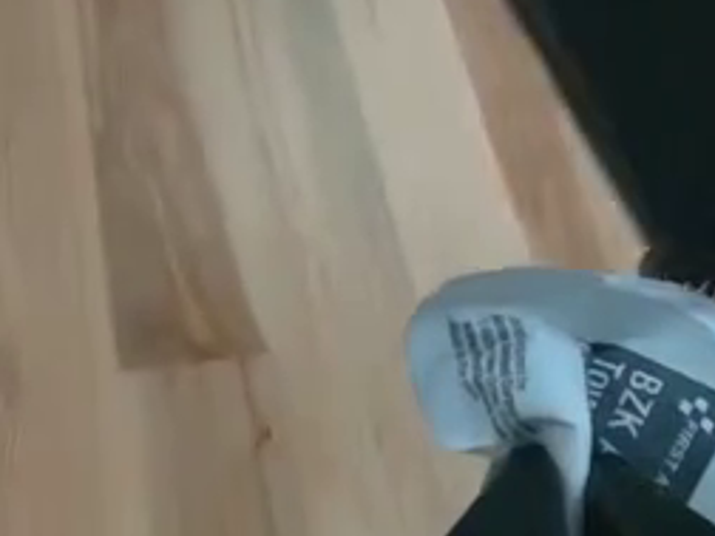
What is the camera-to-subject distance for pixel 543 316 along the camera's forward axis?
10.7 centimetres

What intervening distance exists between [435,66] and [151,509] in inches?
7.37

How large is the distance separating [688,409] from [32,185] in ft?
0.732

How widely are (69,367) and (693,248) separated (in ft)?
0.626

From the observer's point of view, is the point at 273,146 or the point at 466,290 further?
the point at 273,146

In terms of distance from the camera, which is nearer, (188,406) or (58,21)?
(188,406)

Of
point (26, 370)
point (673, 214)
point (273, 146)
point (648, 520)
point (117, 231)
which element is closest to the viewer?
point (648, 520)

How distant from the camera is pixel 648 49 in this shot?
9.9 cm

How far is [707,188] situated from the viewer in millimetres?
100

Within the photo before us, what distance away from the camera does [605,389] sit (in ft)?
0.346

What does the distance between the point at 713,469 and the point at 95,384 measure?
0.185 m

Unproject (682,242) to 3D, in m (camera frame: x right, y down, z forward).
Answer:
(0.037, -0.003, 0.101)

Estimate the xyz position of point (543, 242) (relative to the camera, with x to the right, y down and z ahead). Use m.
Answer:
(0.063, -0.009, 0.306)

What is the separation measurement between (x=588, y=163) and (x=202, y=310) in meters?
0.150

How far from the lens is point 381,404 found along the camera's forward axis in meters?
0.264

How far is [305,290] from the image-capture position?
0.279 metres

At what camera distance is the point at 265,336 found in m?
0.268

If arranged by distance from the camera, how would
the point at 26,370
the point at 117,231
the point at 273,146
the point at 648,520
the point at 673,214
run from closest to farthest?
1. the point at 648,520
2. the point at 673,214
3. the point at 26,370
4. the point at 117,231
5. the point at 273,146

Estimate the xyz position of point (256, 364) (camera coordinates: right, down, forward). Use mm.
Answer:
(-27, 27, 263)

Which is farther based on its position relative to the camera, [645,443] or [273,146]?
[273,146]

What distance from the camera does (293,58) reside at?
1.076 ft

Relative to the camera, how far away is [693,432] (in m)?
0.103
